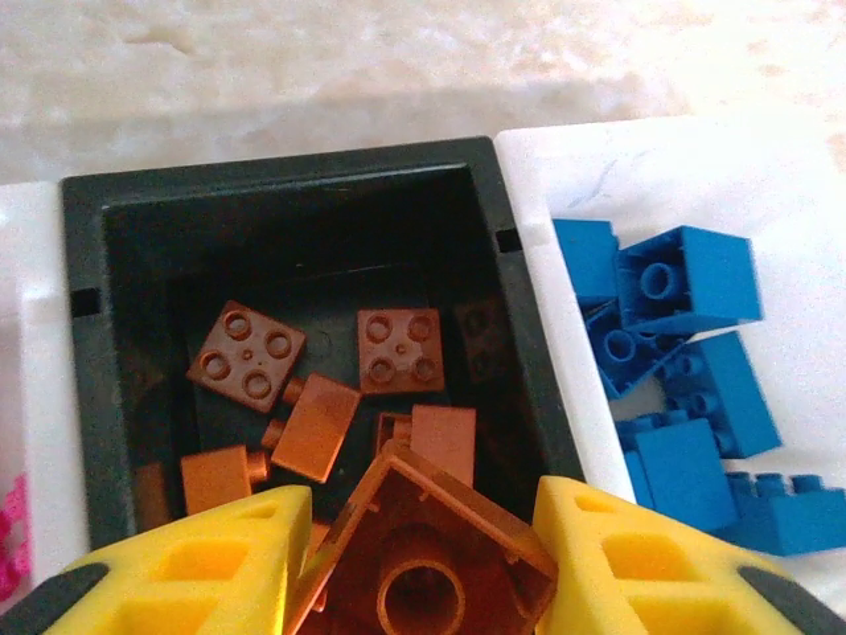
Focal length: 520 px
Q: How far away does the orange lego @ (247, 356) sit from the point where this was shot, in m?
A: ~0.181 metres
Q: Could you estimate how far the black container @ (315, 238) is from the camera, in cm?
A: ~17.7 centimetres
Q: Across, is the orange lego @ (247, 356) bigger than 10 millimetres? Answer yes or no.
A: yes
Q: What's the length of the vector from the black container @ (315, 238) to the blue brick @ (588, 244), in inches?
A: ~4.2 inches
